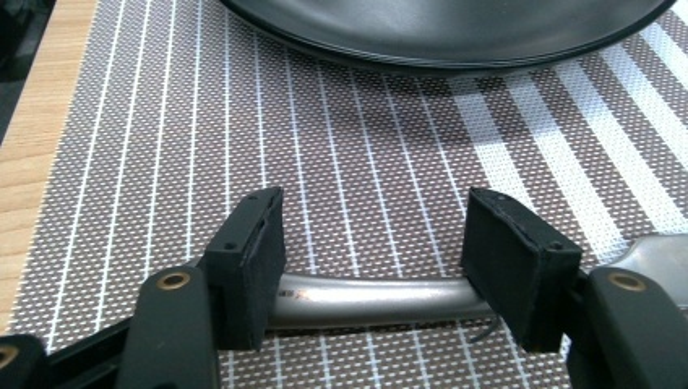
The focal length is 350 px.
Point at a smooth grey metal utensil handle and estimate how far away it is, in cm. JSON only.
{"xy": [322, 302], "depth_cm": 9.7}
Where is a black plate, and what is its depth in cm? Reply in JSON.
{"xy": [425, 36], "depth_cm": 14.5}
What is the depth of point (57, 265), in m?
0.111
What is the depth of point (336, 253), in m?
0.110
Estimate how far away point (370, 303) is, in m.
0.098
